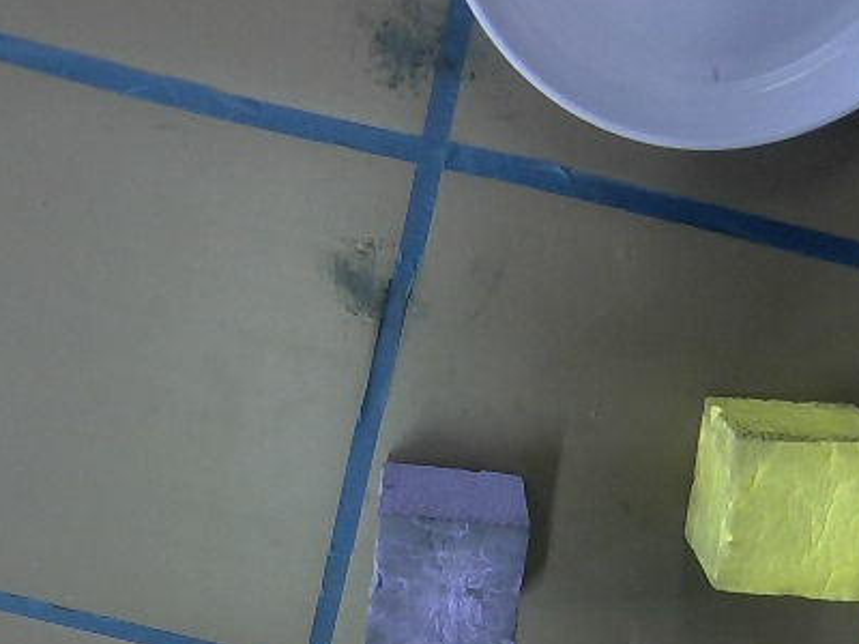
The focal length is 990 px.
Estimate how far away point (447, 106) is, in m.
0.375
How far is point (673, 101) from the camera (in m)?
0.361
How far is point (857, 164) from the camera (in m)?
0.373
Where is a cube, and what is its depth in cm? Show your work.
Location: (795, 479)
Edge pixels: (787, 594), (804, 403)
Span in pixels = sqrt((804 - 787)^2 + (594 - 403)^2) = 192 px
Physical span ≈ 7.5 cm
Depth = focal length * physical span / span in pixels = 990 * 7.5 / 192 = 38.7 cm
